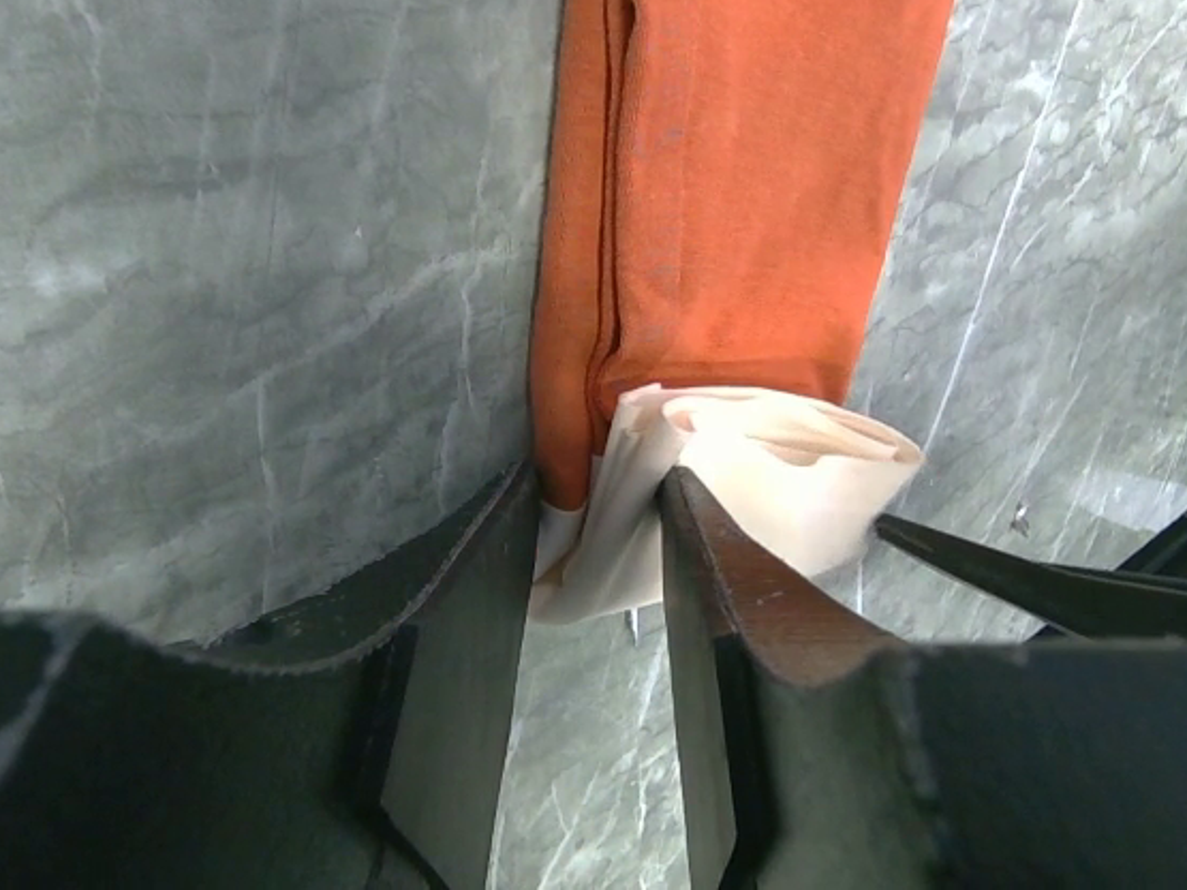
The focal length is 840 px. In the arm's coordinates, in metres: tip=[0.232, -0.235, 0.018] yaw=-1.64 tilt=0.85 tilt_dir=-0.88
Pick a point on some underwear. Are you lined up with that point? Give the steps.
Underwear: at (758, 120)
Going straight down, the gripper lands at: (592, 481)
Error right in the picture: about 0.037 m
Error up in the picture: about 0.061 m
Picture right, in the arm's axes = (cos(yaw), sin(yaw)) = (cos(-1.64), sin(-1.64)) = (-0.069, -0.998)
Picture up, in the arm's axes = (-sin(yaw), cos(yaw)) = (0.998, -0.069)
Move = error right * picture right + error up * picture up = 0.037 * (-0.069, -0.998) + 0.061 * (0.998, -0.069) = (0.058, -0.041) m
Goal = tip + move = (0.232, -0.235) + (0.058, -0.041) = (0.290, -0.276) m
Distance to move = sqrt(0.058^2 + (-0.041)^2) = 0.071 m
Lined up (within 0.02 m)? 0.071 >= 0.02, so no
